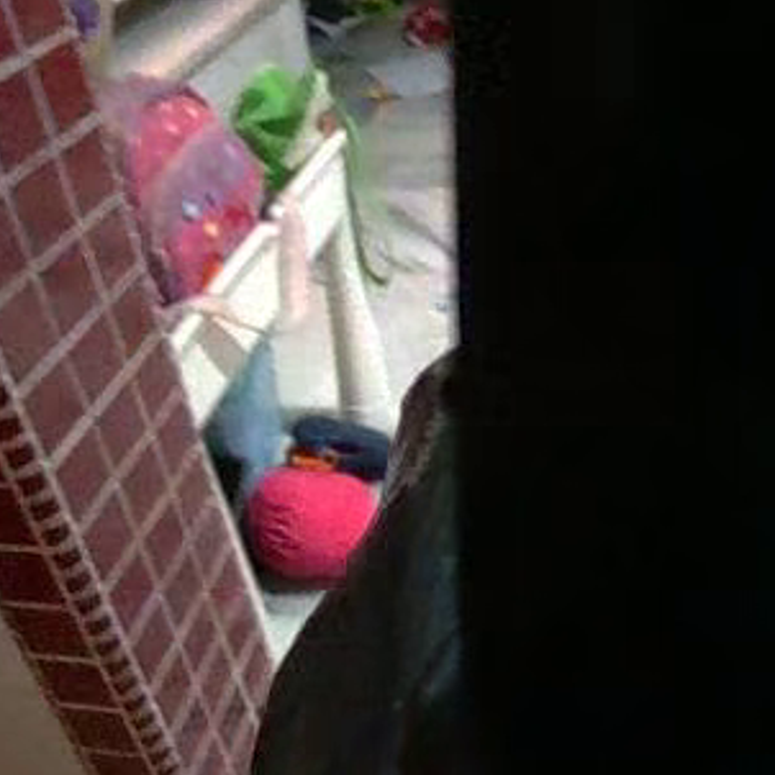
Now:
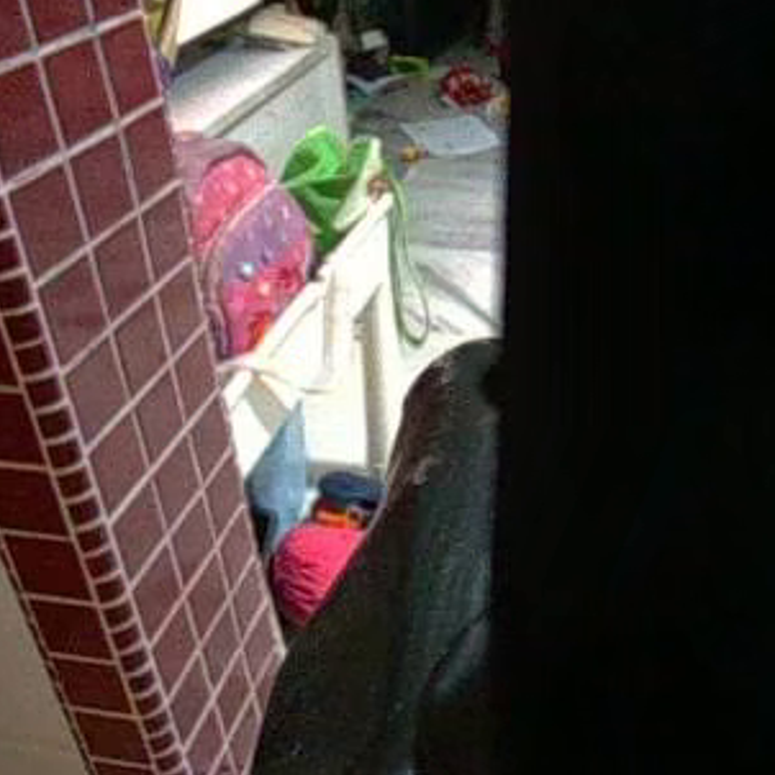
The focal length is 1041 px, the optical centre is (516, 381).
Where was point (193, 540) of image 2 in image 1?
[147, 483]
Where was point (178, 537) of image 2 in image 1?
[129, 481]
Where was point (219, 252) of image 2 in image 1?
[159, 194]
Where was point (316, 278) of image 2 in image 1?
[268, 218]
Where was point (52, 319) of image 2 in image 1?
out of view
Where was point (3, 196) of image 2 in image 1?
out of view
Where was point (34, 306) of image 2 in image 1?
out of view
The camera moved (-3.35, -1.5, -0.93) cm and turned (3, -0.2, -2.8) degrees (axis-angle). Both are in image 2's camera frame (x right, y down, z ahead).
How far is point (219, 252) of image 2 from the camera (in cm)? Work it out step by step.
Match in image 1: (159, 194)
Lens distortion: small
Corrected for the turn = (159, 194) rotated by (-3, 0.2, 2.8) degrees = (174, 233)
Disparity in x = 174 - 219 = -45 px
Pixels from centre = 174 - 516 = -342 px
Depth = (focal length · move right - pixels from centre · move ahead) / disparity = (1041 · (-3.35) - (-342) · (-0.93)) / (-45) = (-3487.35 - 318.06) / (-45) = -3805.41 / (-45) = 84.6 cm
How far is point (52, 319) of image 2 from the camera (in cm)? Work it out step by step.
Match in image 1: out of view, so can't triangulate
Estimated depth ≈ 53.5 cm
